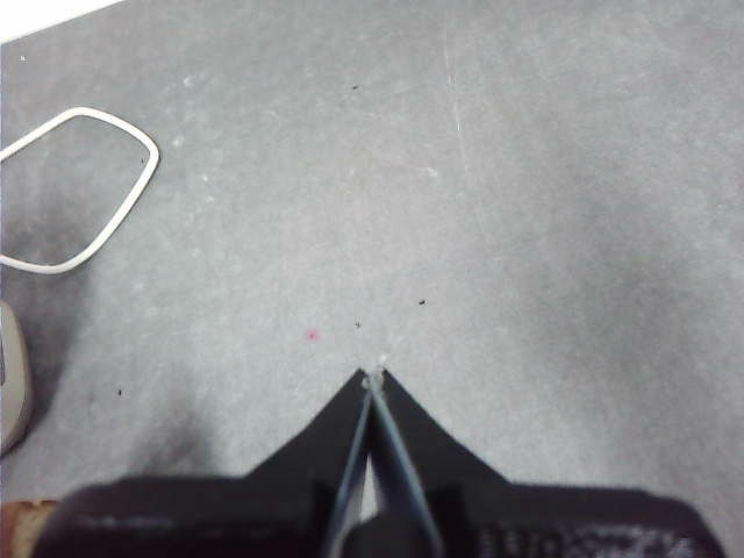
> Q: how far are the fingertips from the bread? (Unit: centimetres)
27.4 centimeters
